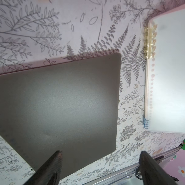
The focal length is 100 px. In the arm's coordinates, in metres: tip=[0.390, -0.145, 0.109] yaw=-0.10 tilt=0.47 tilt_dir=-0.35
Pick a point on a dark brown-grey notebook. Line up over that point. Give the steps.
Dark brown-grey notebook: pixel (55, 102)
Going straight down, the gripper lands at: (78, 101)
Error right in the image ≈ -0.032 m
Error up in the image ≈ 0.009 m
Image right, in the arm's axes = (cos(yaw), sin(yaw)) = (cos(-0.10), sin(-0.10)) = (0.995, -0.100)
Image up, in the arm's axes = (-sin(yaw), cos(yaw)) = (0.100, 0.995)
Move = error right × image right + error up × image up = -0.032 × (0.995, -0.100) + 0.009 × (0.100, 0.995) = (-0.031, 0.012) m
Goal = tip + move = (0.390, -0.145) + (-0.031, 0.012) = (0.359, -0.133) m
Length of the move = √((-0.031)² + 0.012²) = 0.033 m
Lined up to begin with (within 0.02 m)? 0.033 ≥ 0.02, so no
